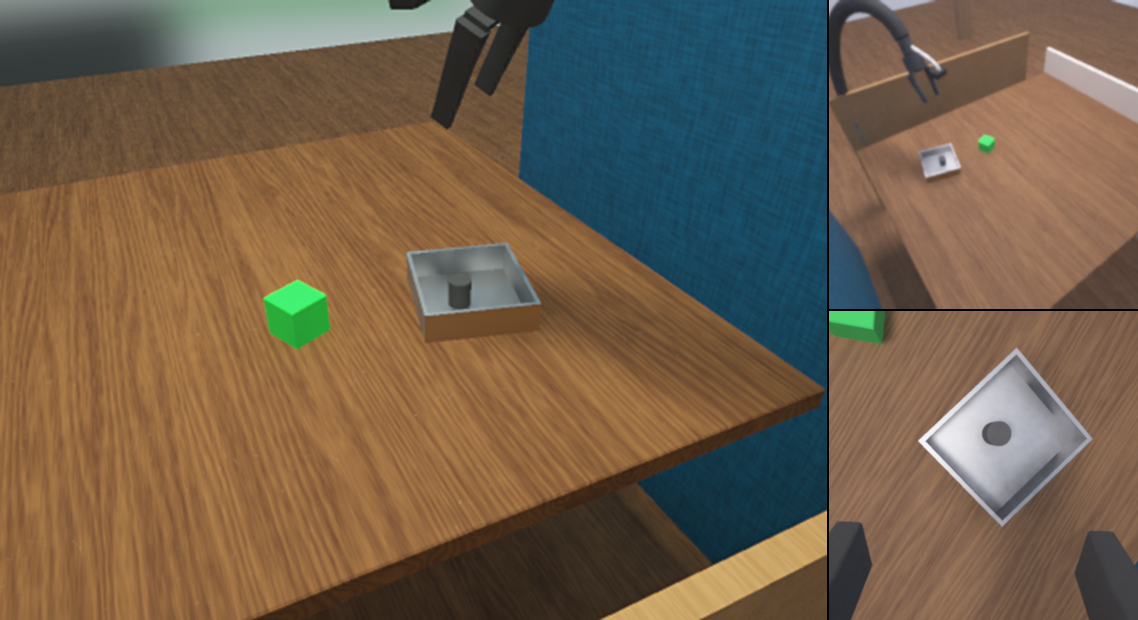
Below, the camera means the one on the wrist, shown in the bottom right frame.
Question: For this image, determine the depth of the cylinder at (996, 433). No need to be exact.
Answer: 14 inches

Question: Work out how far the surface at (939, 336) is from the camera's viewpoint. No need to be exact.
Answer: 14 inches

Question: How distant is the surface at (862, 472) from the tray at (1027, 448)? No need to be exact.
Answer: 8 inches

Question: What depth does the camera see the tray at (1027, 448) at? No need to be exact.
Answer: 15 inches

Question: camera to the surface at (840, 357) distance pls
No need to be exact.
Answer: 14 inches

